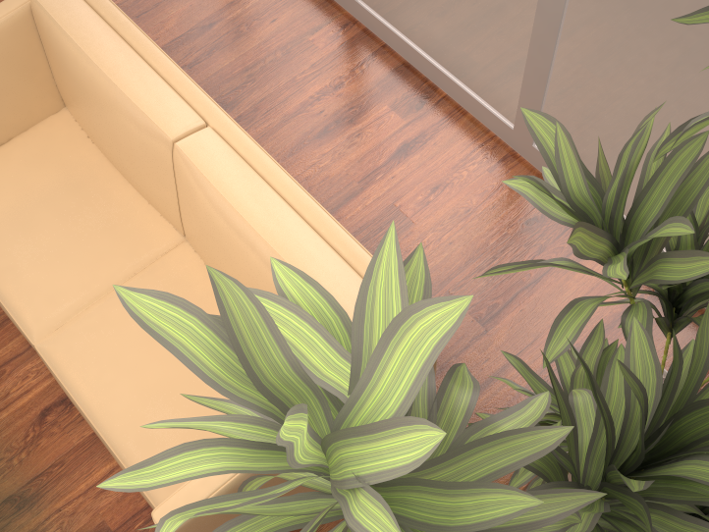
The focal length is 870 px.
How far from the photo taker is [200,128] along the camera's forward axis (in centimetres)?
253

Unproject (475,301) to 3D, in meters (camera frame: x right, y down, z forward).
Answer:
(0.43, 0.13, 3.12)

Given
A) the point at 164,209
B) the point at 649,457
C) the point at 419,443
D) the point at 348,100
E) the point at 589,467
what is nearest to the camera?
the point at 419,443

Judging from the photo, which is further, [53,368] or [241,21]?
[241,21]

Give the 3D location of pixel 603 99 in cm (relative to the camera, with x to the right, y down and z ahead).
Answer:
(79, -53, 282)

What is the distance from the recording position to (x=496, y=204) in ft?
10.9

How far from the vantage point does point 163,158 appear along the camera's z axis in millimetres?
2570

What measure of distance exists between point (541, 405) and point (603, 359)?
1.02 meters

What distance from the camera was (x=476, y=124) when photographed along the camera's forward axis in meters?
3.51

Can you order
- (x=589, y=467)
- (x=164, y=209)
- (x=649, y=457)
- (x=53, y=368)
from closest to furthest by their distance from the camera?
(x=649, y=457) → (x=589, y=467) → (x=53, y=368) → (x=164, y=209)

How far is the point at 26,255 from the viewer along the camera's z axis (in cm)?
279

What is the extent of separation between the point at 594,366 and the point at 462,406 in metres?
0.93

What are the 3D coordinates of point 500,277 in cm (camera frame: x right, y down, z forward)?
(53, 4, 316)

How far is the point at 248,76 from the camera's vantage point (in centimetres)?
368

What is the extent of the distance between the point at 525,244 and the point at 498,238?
0.10 m

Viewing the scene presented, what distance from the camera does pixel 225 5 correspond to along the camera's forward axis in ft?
12.8

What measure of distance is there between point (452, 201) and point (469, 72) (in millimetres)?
491

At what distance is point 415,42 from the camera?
353 cm

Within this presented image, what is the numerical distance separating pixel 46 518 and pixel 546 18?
228cm

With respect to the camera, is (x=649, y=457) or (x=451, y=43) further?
(x=451, y=43)

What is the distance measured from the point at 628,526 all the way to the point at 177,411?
1364 mm

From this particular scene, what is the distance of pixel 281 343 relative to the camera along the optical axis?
0.95 meters

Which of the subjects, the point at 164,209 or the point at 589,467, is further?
the point at 164,209
